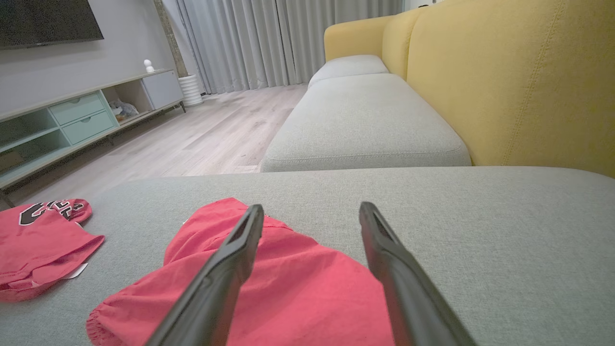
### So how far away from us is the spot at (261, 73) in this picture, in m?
About 3.632 m.

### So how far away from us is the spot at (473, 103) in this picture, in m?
About 0.620 m.

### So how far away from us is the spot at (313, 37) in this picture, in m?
About 3.265 m.

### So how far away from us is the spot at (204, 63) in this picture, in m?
About 3.666 m.

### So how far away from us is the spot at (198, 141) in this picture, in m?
About 1.959 m.

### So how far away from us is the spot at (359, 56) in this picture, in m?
About 2.366 m.

